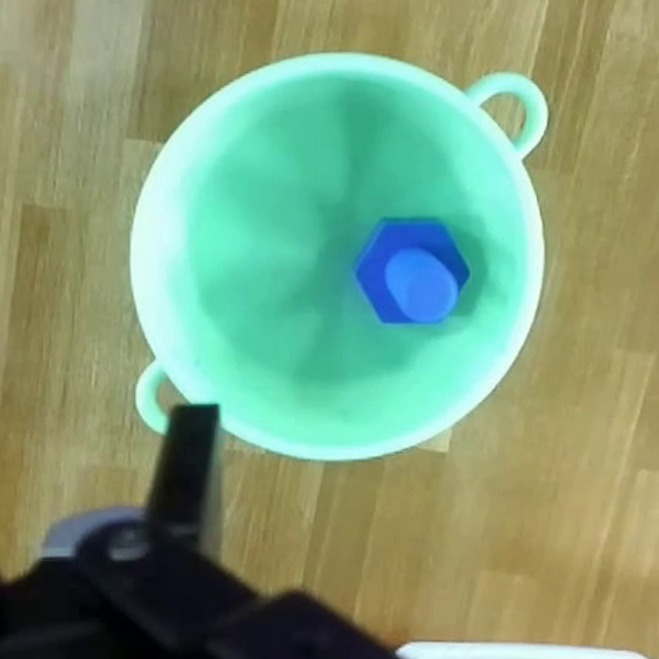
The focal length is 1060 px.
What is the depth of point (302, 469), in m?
0.475
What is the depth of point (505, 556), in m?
0.483
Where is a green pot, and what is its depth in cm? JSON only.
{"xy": [261, 269], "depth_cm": 45.7}
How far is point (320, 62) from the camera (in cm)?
38.0
